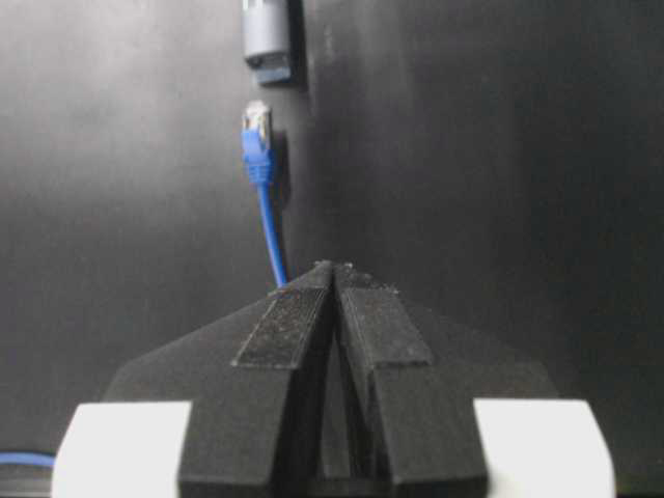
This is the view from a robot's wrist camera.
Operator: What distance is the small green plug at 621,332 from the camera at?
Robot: I don't see a small green plug.
Operator: need distance the point at 637,60 to the point at 584,268
Robot: Around 3.8 inches.
